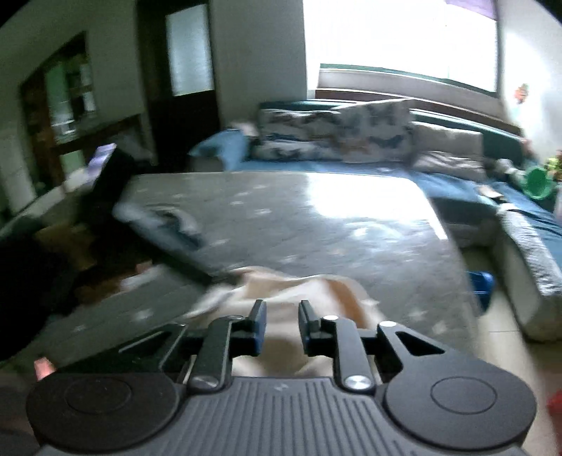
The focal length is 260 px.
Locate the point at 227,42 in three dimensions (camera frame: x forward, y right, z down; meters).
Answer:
(1.663, -0.439, -1.661)

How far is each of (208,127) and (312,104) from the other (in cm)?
109.8

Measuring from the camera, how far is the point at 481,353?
22.8cm

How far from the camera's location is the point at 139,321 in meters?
0.307

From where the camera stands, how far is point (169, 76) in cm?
216.4

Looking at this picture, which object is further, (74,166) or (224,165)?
(74,166)

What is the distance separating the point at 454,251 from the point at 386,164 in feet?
4.587

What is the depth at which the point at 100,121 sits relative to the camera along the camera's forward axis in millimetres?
2286

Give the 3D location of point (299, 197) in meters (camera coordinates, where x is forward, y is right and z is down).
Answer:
(0.560, 0.041, -0.098)

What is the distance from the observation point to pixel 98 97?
210.6 centimetres

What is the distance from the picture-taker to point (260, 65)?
175.1 cm

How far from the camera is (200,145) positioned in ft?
4.813

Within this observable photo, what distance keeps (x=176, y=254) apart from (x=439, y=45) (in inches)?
122.04

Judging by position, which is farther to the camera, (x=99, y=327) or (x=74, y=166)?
(x=74, y=166)

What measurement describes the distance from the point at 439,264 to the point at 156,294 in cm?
44.0

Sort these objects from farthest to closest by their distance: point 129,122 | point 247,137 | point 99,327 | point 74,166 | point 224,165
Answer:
point 74,166 → point 129,122 → point 247,137 → point 224,165 → point 99,327

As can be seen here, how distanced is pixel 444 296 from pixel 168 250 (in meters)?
0.349

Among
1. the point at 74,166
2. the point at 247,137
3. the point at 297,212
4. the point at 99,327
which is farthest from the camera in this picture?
the point at 74,166

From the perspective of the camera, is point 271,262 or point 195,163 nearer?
point 271,262

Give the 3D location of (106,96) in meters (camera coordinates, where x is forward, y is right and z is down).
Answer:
(2.094, -1.958, -1.644)

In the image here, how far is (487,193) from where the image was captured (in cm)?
125.3

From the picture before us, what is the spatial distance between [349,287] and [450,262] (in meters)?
0.212

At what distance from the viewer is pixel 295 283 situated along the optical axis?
1.051 feet
